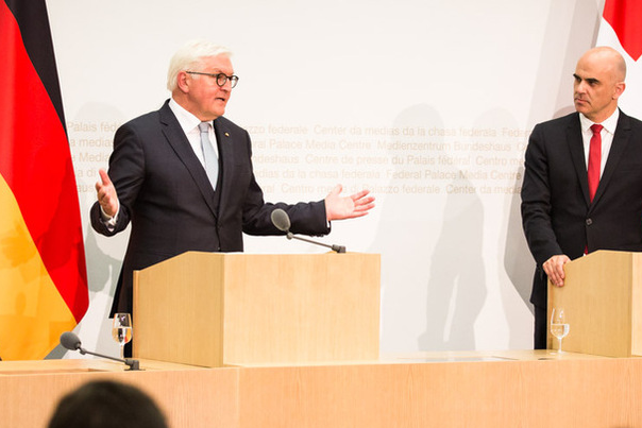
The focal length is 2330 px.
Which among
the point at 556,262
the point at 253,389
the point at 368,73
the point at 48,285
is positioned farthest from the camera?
the point at 368,73

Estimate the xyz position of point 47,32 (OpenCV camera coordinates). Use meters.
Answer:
(-1.28, -0.85, 10.88)

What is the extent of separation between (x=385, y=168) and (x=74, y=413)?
30.0 feet

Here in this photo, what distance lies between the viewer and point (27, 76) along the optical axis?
10.8 meters

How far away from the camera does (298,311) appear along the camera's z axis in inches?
284

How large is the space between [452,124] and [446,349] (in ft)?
4.08

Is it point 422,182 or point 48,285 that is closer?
point 48,285

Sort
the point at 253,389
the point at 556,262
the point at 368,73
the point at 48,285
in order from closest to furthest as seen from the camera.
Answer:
1. the point at 253,389
2. the point at 556,262
3. the point at 48,285
4. the point at 368,73

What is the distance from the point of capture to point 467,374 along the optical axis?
24.0 ft

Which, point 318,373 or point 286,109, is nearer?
point 318,373

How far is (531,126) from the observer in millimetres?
13076

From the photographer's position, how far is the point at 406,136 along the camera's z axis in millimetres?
12668

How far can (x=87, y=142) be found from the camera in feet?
38.1

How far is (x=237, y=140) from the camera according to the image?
31.9ft

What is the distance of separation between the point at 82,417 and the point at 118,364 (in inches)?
146

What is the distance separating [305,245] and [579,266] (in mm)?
4337

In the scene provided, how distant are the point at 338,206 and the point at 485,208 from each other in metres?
4.41

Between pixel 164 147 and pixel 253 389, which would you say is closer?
pixel 253 389

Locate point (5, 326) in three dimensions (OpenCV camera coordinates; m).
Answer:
(-1.40, 0.50, 10.31)

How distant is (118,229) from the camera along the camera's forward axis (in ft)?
29.2

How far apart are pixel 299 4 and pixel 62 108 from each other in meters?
2.00

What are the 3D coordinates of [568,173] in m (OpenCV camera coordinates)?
(1.10, -0.18, 10.35)

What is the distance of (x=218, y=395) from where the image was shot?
679 centimetres
